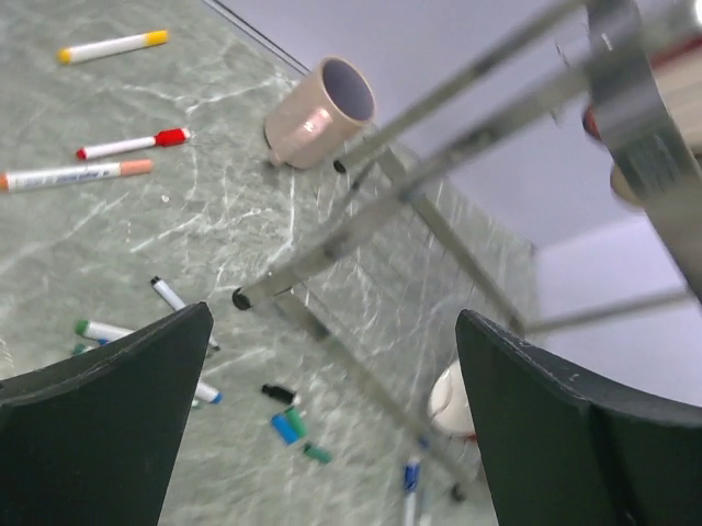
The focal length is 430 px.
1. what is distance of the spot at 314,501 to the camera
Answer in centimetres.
42.2 cm
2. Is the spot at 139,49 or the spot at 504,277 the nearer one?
The spot at 139,49
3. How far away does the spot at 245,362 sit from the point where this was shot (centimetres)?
41.9 cm
